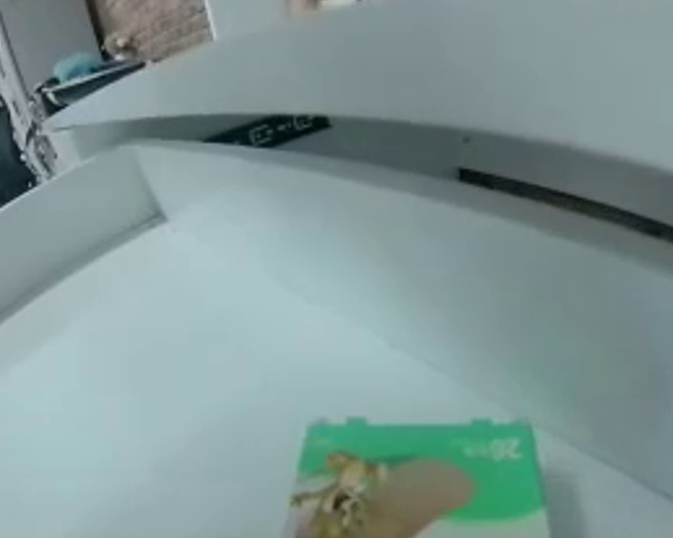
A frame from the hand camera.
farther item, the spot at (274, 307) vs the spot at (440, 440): spot at (274, 307)
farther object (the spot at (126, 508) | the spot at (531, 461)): spot at (126, 508)
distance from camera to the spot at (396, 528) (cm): 7.7
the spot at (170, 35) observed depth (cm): 176.4
